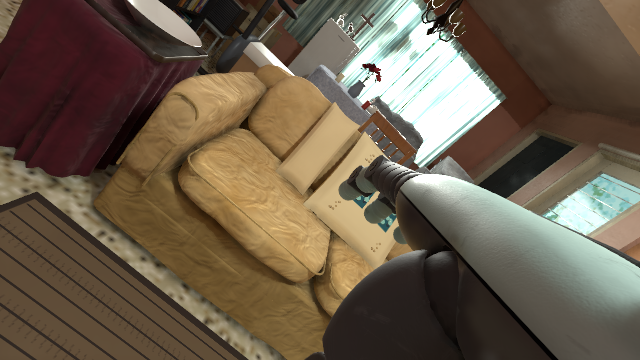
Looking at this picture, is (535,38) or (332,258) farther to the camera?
(535,38)

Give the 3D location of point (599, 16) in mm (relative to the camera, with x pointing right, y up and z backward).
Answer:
(2035, 1190, -2347)

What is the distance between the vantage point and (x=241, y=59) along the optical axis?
2131 mm

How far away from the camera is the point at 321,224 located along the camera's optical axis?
1366 millimetres

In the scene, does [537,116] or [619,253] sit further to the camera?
[537,116]

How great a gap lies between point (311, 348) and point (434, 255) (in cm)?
131.1

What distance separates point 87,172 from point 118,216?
22.1 centimetres

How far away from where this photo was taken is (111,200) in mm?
1084

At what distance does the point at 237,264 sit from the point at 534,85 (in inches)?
179.40

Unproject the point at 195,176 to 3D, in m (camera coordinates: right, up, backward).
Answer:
(-0.388, 0.011, -1.005)

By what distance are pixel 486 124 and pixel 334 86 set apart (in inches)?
109.14

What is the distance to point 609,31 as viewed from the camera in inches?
93.74

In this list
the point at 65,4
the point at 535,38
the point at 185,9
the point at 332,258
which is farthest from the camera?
the point at 535,38

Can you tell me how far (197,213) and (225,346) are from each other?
47.8 centimetres

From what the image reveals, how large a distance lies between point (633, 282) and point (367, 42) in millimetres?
4557

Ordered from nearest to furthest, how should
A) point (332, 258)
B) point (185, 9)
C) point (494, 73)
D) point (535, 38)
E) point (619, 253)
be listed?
point (619, 253), point (332, 258), point (185, 9), point (535, 38), point (494, 73)

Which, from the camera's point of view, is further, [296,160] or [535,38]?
[535,38]

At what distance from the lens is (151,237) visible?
3.670ft

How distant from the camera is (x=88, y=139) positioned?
3.434ft

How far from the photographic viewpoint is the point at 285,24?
412.7 centimetres

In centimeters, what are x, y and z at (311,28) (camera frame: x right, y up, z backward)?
(-10.8, 191.9, -408.3)

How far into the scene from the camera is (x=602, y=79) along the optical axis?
9.532 ft

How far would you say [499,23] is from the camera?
367.0 centimetres
